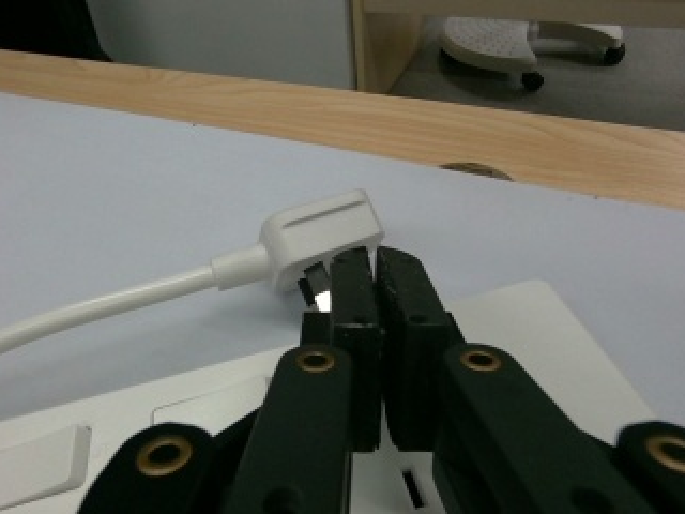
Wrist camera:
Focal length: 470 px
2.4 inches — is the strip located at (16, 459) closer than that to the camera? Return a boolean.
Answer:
false
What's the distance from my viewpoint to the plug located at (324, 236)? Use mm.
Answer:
It's about 136 millimetres away.
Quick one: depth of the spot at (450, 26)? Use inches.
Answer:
The spot at (450, 26) sits about 64.8 inches away.
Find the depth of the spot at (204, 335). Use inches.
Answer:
Close to 6.1 inches.
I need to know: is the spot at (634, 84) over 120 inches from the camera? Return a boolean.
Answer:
false
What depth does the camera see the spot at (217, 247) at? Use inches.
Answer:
Depth: 7.2 inches.
